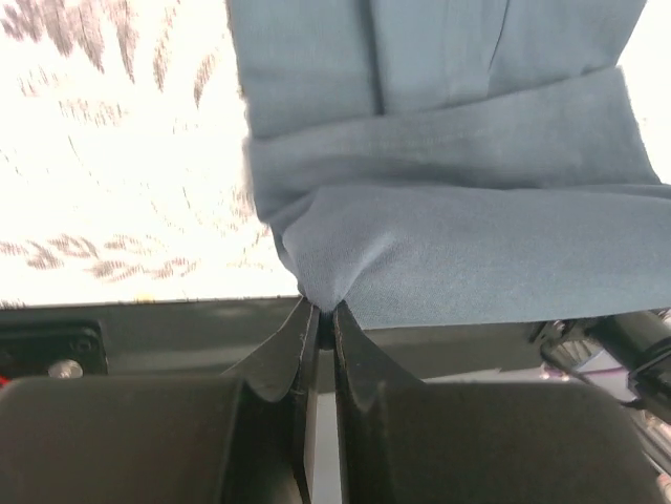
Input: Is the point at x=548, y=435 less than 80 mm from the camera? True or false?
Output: True.
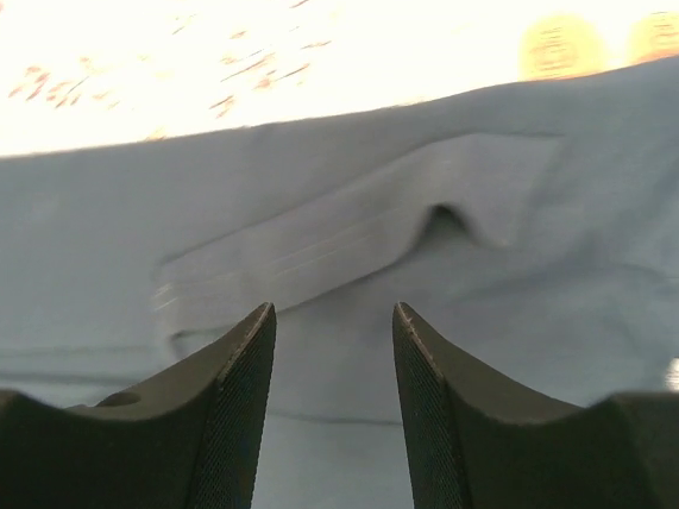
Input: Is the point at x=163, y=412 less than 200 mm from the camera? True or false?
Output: True.
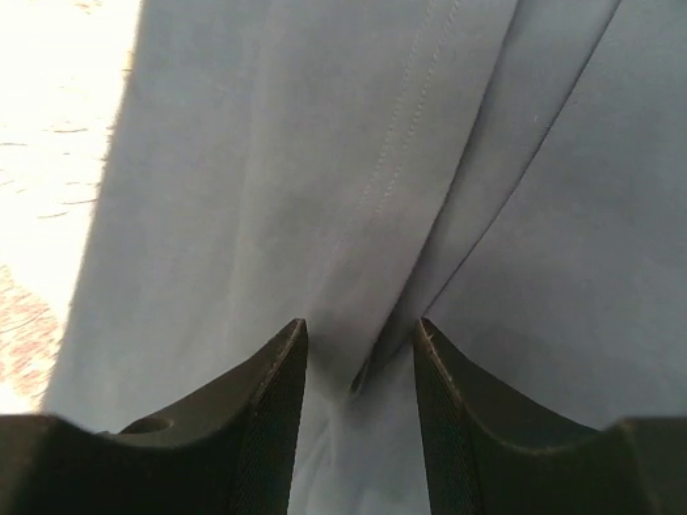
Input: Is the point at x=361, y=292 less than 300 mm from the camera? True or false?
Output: True.
